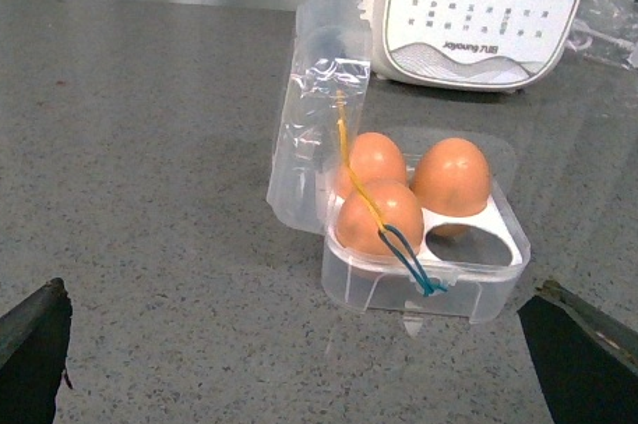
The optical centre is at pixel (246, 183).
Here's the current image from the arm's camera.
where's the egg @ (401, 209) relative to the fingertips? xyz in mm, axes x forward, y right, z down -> [170, 66, -9]
